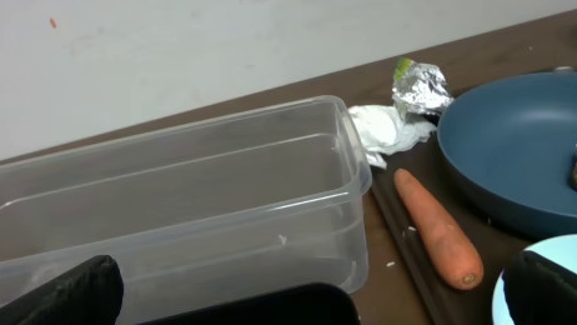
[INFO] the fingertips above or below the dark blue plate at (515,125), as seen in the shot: Below
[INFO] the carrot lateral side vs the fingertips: Right
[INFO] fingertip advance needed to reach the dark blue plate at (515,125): 28.3 cm
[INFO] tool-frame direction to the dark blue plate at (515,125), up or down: Down
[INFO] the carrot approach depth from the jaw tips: 12.7 cm
